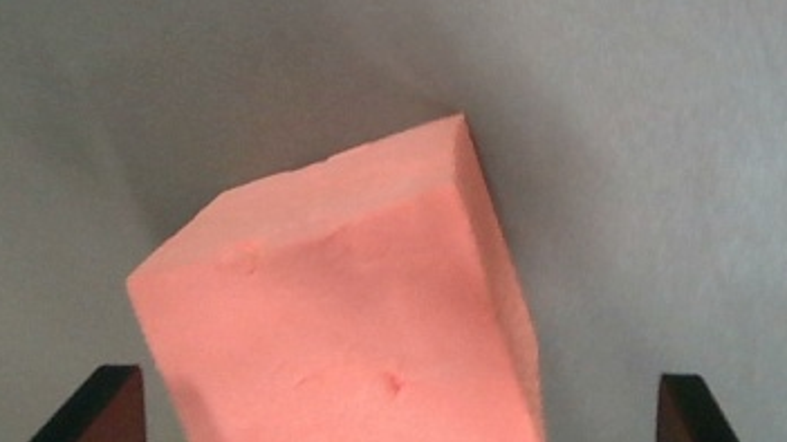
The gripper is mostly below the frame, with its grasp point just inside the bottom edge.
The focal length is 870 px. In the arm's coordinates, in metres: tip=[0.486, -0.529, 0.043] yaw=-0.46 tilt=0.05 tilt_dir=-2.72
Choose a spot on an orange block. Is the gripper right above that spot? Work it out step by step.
Orange block: pixel (341, 357)
Where the gripper would land: (403, 423)
Gap right in the picture ≈ -0.010 m
Gap up in the picture ≈ 0.017 m
Picture right, in the arm's axes = (cos(yaw), sin(yaw)) = (cos(-0.46), sin(-0.46)) = (0.896, -0.444)
Picture up, in the arm's axes = (-sin(yaw), cos(yaw)) = (0.444, 0.896)
Move = gap right × picture right + gap up × picture up = -0.010 × (0.896, -0.444) + 0.017 × (0.444, 0.896) = (-0.001, 0.020) m
Goal = tip + move = (0.486, -0.529) + (-0.001, 0.020) = (0.485, -0.509) m
Distance to move = √((-0.001)² + 0.020²) = 0.02002 m
Lined up (within 0.02 m)? 0.02002 ≥ 0.02, so no
